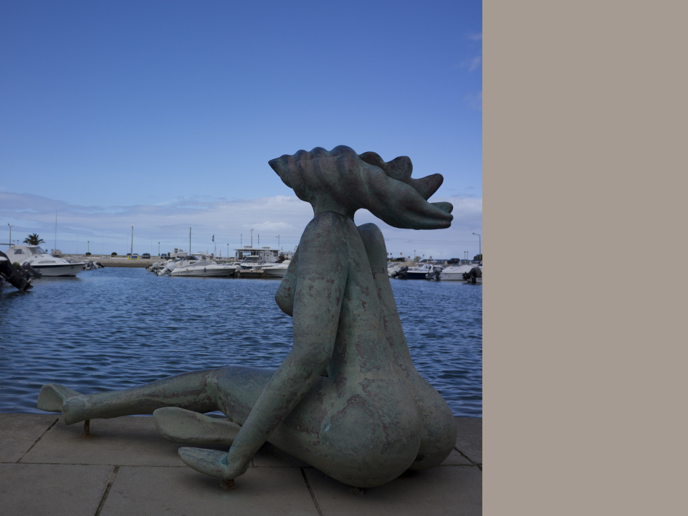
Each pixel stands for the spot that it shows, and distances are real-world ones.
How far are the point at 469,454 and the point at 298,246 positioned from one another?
1.90 metres

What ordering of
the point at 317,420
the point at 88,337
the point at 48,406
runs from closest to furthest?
the point at 317,420 → the point at 48,406 → the point at 88,337

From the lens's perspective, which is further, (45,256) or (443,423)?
(45,256)

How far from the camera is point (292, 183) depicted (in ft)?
11.6

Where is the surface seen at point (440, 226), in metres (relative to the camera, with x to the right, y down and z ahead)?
(0.48, -0.16, 3.42)

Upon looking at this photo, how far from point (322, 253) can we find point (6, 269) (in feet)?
111

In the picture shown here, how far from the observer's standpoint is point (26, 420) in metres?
4.47

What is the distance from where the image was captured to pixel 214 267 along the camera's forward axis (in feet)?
196

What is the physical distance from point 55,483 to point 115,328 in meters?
13.3

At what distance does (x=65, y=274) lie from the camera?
155 ft

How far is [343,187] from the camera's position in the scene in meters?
3.41

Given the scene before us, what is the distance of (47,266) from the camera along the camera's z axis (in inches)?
1751

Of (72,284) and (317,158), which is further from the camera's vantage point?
(72,284)

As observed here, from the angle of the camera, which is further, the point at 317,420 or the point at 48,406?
the point at 48,406

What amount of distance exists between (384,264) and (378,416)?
2.77ft

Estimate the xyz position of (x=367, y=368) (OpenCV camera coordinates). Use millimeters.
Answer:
(114, 560, 3389)

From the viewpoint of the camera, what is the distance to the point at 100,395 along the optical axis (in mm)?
4175

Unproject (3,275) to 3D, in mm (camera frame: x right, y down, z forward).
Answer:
(-18580, 999, 33257)

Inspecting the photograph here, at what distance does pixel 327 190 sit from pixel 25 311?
2235 centimetres

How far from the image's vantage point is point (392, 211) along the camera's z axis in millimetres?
3434

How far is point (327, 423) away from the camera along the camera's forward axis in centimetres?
332

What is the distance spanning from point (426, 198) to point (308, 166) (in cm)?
64

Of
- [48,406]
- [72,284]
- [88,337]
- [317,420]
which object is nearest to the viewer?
[317,420]
